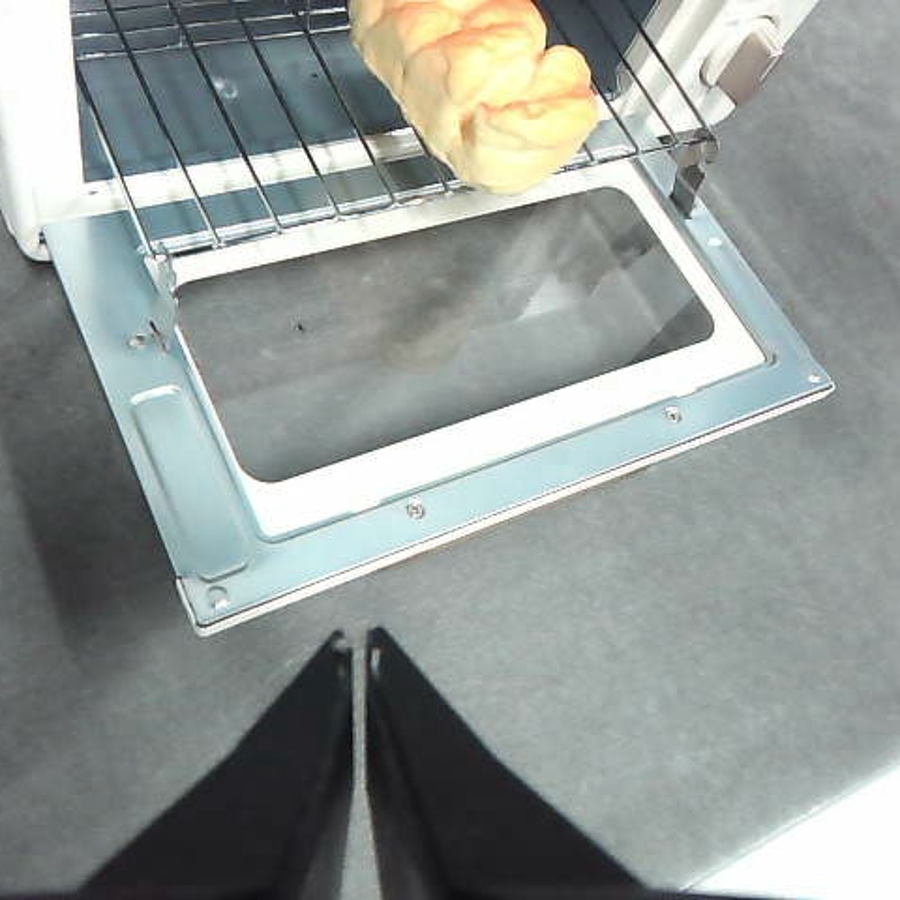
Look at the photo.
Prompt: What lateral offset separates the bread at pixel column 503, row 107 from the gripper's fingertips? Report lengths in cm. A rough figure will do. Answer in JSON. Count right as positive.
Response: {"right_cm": 5}

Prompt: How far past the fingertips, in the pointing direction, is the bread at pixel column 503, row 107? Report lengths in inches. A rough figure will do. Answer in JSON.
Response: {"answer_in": 8}

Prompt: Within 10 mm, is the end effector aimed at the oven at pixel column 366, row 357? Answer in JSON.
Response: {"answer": false}

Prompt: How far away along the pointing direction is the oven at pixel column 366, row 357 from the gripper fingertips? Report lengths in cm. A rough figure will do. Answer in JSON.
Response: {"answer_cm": 25}

